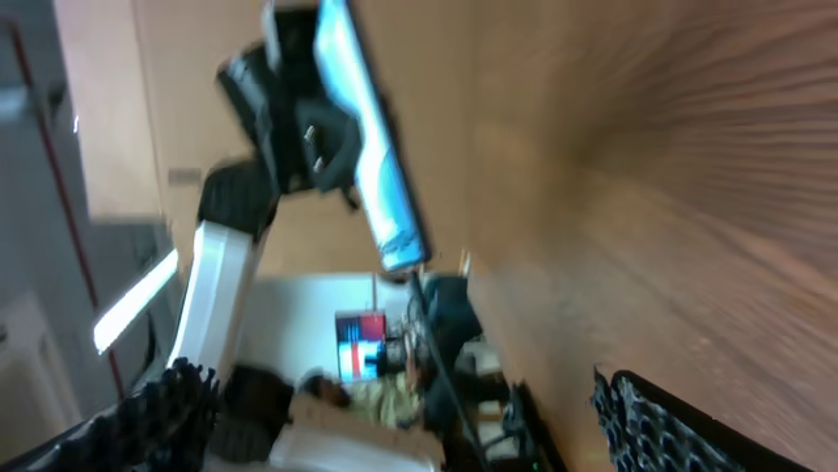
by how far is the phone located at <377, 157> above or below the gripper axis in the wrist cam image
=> up by 1.1 centimeters
